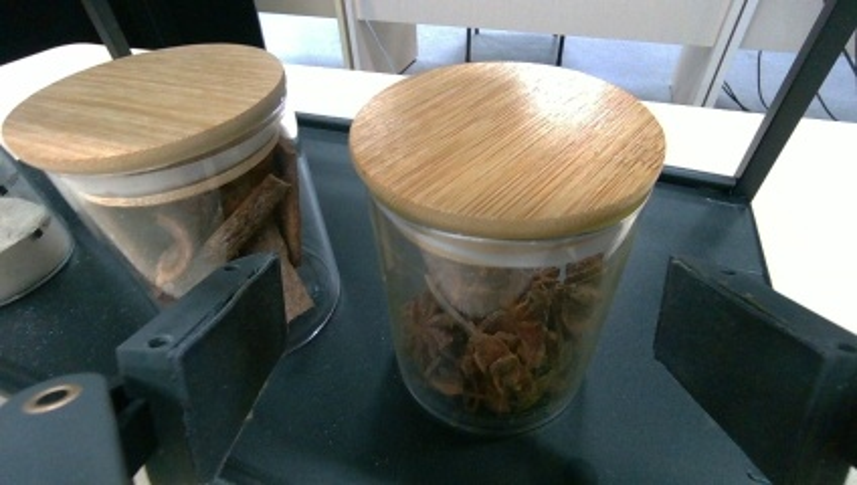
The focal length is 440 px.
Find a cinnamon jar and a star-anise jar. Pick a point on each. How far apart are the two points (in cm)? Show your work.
Cinnamon jar: at (166, 172), depth ≈ 9.9 cm
Star-anise jar: at (506, 247), depth ≈ 8.0 cm
Difference in the image plane ≈ 7.6 cm
Depth difference = 9.9 - 8.0 = 1.9 cm
Distance = √(difference in the image plane² + depth difference²) = √(7.6² + 1.9²) = 7.8 cm
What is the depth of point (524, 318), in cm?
9.6
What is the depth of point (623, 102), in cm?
10.3
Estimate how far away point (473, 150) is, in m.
0.09
